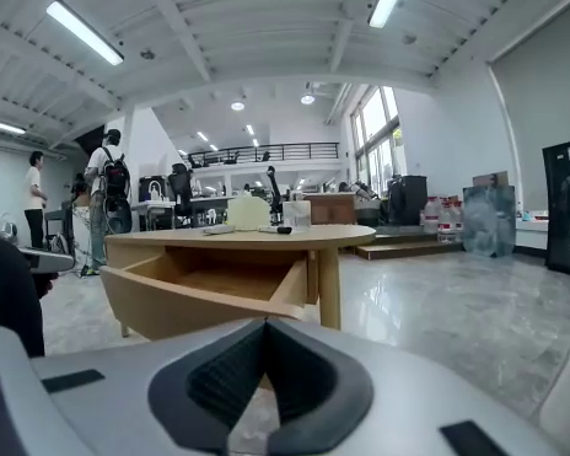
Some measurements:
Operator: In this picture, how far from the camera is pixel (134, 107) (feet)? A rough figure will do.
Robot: 8
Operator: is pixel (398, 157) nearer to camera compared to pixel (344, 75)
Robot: no
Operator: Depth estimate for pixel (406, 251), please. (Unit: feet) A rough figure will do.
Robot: 6
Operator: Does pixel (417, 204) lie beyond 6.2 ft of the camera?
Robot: yes
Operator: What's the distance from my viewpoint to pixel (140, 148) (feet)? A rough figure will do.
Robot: 9
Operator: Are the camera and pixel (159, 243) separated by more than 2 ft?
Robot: no
